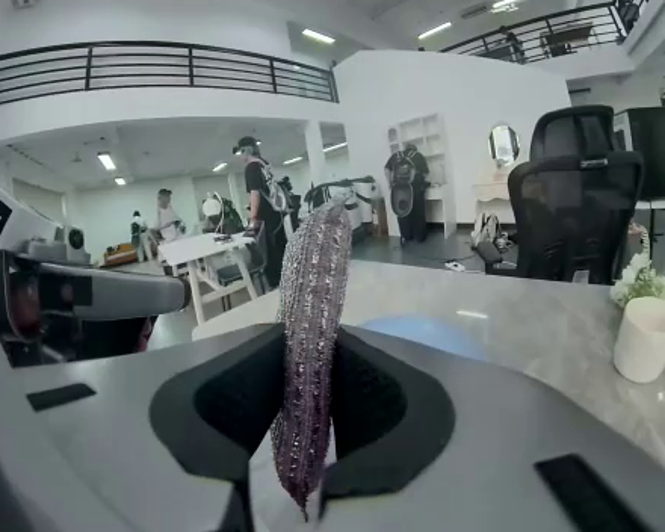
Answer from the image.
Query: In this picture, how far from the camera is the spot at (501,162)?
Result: 2.66 meters
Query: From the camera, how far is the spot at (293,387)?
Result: 0.09 meters
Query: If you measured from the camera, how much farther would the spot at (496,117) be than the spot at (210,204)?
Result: 0.92 meters
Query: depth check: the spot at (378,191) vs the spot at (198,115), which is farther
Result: the spot at (378,191)
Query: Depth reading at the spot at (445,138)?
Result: 3.03 meters
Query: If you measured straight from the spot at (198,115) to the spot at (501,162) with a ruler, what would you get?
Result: 4.35 meters
